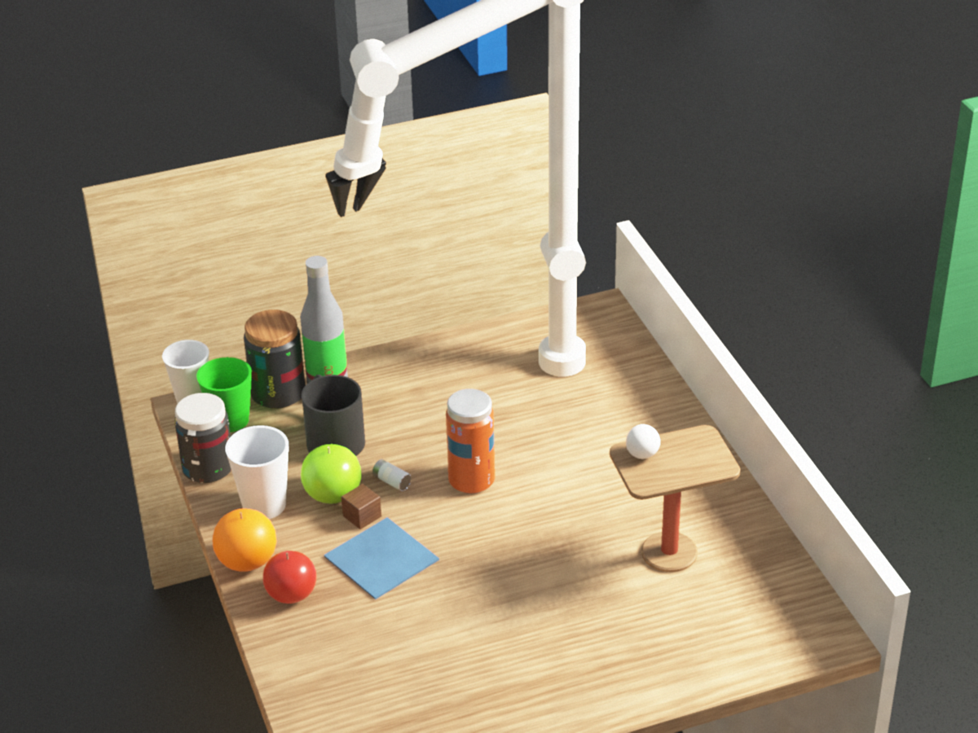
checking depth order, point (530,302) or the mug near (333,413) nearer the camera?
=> The closer one is the mug near (333,413).
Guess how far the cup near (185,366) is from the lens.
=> About 2.83 m from the camera.
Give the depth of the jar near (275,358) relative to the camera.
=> Somewhere near 2.75 m.
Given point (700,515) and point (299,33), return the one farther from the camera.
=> My answer is point (299,33).
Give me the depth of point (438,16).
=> Approximately 5.17 m.
